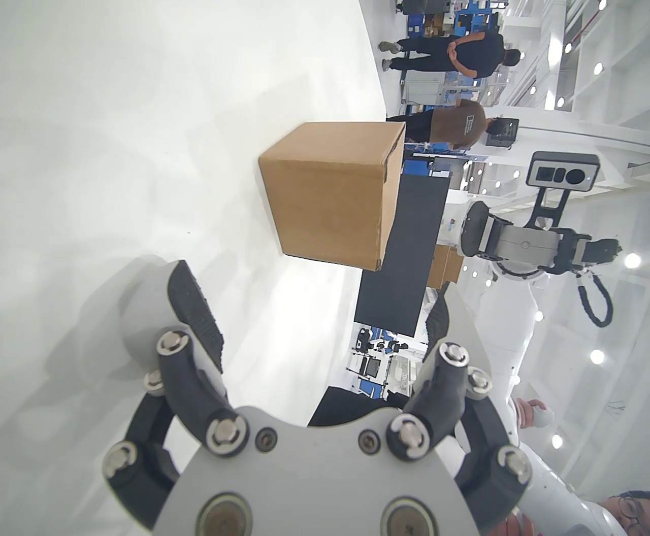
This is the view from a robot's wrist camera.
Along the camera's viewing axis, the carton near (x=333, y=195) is 6.1 inches out.
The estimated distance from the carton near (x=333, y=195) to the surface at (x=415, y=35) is 280.7 inches.
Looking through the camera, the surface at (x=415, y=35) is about 189.7 inches away.
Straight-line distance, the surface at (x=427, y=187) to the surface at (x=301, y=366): 39.6 inches.
